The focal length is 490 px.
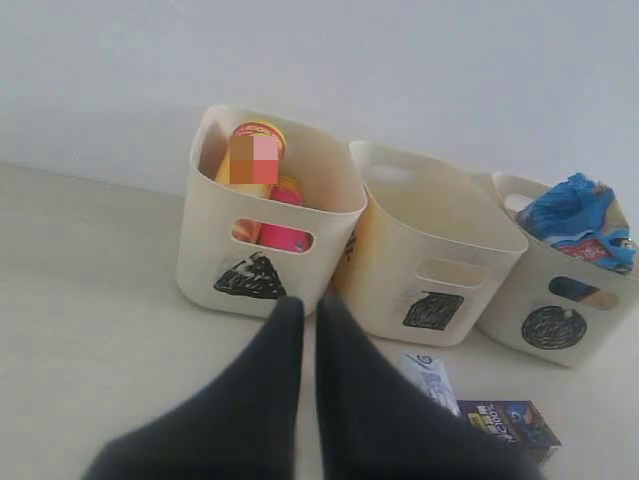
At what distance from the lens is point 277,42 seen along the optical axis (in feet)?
1.95

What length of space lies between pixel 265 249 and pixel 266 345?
1.211 ft

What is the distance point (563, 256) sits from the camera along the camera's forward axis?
0.53 m

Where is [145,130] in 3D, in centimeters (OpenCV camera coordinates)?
(-21.8, -11.0, 62.6)

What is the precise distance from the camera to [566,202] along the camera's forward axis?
0.58 meters

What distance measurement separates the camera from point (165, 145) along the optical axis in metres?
0.64

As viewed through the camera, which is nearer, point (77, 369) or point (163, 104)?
point (77, 369)

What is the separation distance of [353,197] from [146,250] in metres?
0.24

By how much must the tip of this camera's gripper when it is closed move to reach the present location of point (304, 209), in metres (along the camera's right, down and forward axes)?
(-0.013, -0.039, 0.310)

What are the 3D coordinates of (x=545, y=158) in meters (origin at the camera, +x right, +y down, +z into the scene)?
(0.339, -0.087, 0.735)

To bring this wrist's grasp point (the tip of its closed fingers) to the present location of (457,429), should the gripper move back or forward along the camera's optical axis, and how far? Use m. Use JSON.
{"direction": "back", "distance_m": 0.060}

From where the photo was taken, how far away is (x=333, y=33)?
597mm

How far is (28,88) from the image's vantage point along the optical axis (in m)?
0.58

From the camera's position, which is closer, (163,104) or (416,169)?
(163,104)

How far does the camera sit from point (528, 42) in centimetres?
63.4

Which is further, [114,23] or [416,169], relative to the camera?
[416,169]

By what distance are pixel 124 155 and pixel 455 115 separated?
1.461ft

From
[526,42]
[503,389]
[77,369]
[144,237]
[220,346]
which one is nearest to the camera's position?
[77,369]

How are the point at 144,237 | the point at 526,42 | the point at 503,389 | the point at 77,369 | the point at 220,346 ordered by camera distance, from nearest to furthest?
the point at 77,369, the point at 220,346, the point at 503,389, the point at 144,237, the point at 526,42

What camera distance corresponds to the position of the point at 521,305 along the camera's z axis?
0.57 m

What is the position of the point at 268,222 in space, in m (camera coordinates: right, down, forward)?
(-0.044, 0.005, 0.437)

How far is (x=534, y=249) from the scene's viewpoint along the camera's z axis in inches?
21.08

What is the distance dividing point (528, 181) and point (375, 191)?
0.23 metres

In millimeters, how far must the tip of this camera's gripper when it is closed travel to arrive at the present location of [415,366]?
356

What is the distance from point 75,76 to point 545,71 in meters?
0.59

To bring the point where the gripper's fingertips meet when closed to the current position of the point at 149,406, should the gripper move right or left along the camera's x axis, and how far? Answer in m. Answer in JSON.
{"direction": "left", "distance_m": 0.132}

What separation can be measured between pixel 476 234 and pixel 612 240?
5.52 inches
